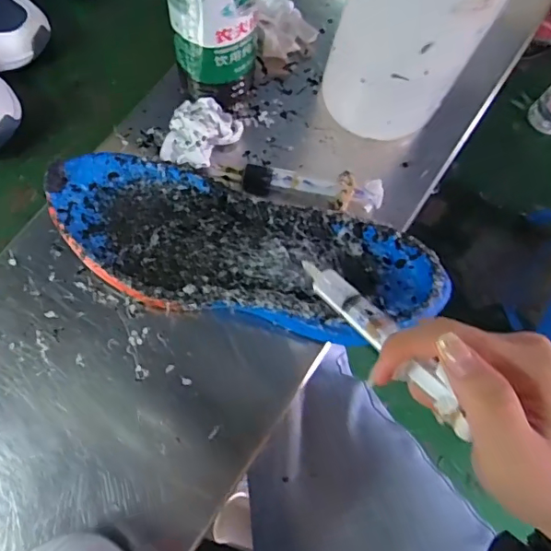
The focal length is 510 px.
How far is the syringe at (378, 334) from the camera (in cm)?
27.1
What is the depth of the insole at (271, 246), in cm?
36.1
